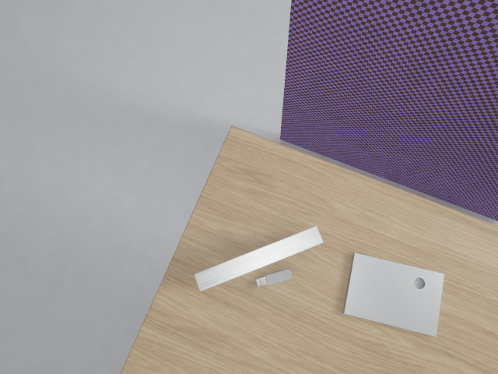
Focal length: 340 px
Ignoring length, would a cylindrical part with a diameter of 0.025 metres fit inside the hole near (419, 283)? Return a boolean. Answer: False
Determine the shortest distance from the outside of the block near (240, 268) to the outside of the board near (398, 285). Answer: 0.063 metres
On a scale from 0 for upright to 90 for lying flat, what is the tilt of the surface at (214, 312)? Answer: 90 deg
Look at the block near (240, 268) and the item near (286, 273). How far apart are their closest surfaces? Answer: 0.014 metres
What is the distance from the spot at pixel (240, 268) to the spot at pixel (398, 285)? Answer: 0.249 metres
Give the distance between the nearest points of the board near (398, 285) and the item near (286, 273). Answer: 0.081 metres
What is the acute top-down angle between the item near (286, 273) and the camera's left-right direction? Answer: 16 deg
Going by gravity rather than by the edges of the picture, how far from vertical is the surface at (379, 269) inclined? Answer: 90 deg
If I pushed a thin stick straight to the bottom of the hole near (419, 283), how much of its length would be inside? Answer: 0.008 metres
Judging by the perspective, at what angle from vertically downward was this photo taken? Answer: 12 deg
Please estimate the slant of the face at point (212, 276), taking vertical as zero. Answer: 90 deg
